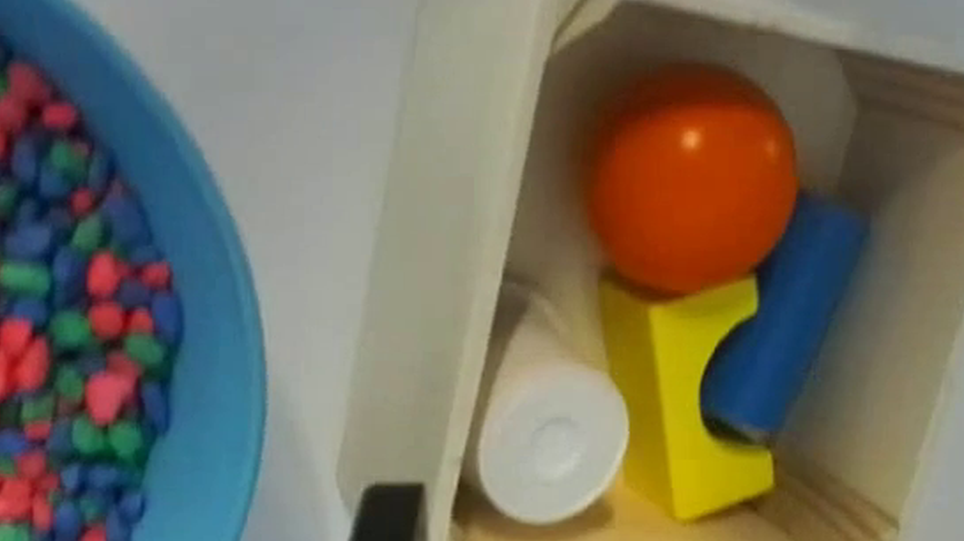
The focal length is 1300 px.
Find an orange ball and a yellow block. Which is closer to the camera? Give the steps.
Orange ball: pixel (692, 181), depth ~ 29.0 cm
Yellow block: pixel (699, 472), depth ~ 33.0 cm
Depths: 29.0 < 33.0
Answer: orange ball
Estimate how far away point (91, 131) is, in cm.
23.6
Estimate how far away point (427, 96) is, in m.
0.291
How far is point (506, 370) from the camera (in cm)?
29.4
